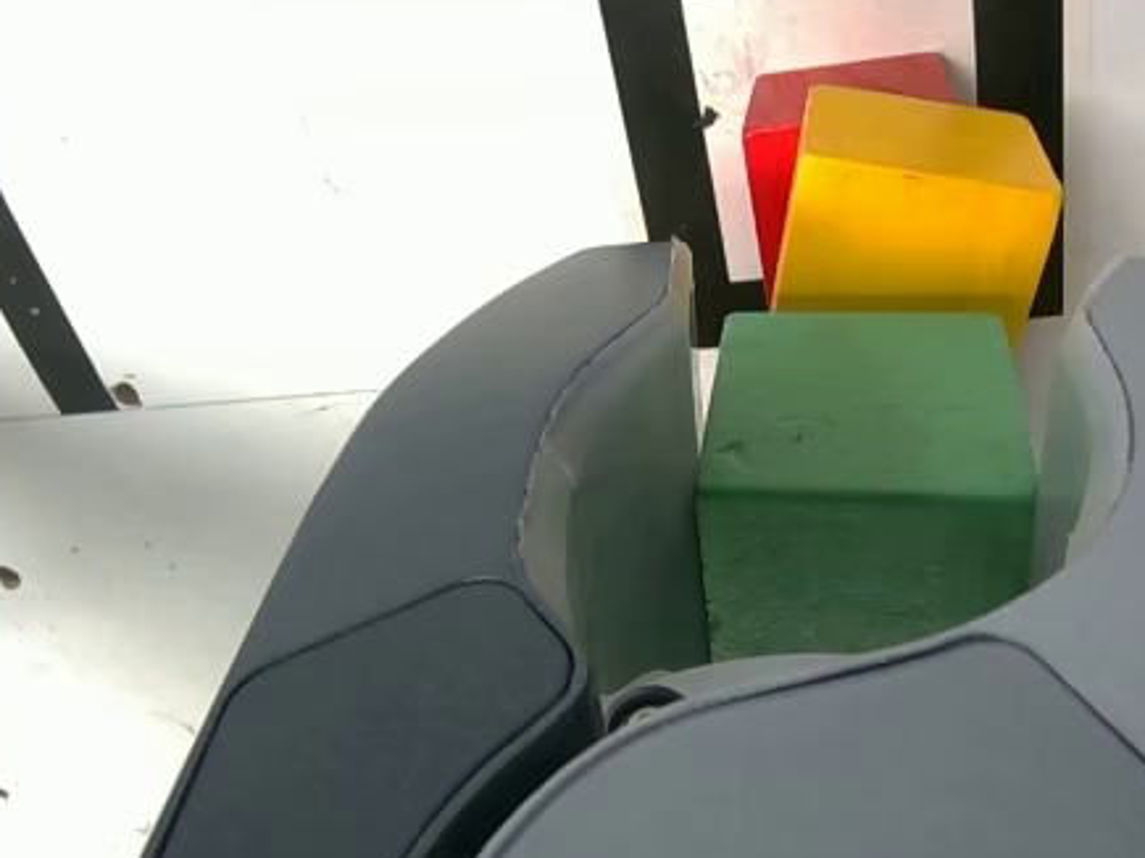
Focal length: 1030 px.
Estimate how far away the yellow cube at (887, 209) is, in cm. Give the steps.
Physical size ≈ 4.2 cm
Opposite edges: (787, 193), (1055, 236)
Apparent size = √((1055 − 787)² + (236 − 193)²) = 271 px
Depth = focal length × physical size / apparent size = 1030 × 4.2 / 271 = 16.0 cm
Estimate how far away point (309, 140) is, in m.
0.251
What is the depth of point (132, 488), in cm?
31.8
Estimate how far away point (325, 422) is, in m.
0.295
